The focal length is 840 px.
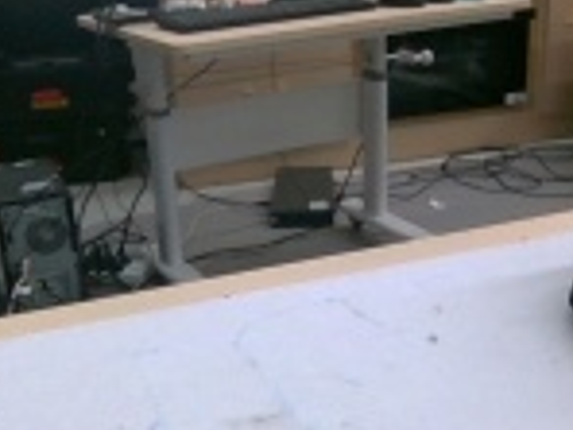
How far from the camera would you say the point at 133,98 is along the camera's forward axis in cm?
274.2

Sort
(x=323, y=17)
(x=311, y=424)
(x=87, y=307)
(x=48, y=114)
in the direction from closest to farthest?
(x=311, y=424)
(x=87, y=307)
(x=323, y=17)
(x=48, y=114)

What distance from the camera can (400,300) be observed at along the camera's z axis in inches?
18.06

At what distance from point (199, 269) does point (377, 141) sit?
54.3 centimetres

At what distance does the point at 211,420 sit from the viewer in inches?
13.89

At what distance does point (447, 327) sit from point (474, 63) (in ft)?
8.347

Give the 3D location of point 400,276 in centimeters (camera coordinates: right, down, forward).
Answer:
(6.5, 3.6, 48.8)

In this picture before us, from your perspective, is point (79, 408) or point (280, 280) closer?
point (79, 408)

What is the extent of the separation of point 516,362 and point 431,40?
2501 millimetres

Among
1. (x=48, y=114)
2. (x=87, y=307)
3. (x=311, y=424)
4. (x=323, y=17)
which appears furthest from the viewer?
(x=48, y=114)

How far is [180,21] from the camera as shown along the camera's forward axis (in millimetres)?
1581

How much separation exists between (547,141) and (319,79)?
0.888 metres

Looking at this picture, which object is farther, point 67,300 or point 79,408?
point 67,300

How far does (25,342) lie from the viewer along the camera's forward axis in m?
0.424

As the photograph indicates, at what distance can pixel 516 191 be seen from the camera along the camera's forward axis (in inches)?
98.43

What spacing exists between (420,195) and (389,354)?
7.010 ft

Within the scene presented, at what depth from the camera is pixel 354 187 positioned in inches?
104.66

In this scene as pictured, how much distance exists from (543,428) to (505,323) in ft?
0.306

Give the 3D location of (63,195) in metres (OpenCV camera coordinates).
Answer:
(-0.449, -0.039, 1.662)

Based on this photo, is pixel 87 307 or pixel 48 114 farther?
pixel 48 114

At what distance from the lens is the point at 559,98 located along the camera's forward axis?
2.950 m

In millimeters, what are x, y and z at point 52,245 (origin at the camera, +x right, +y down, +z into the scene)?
(-472, 62, 1657)

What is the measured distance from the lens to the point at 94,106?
2704 mm
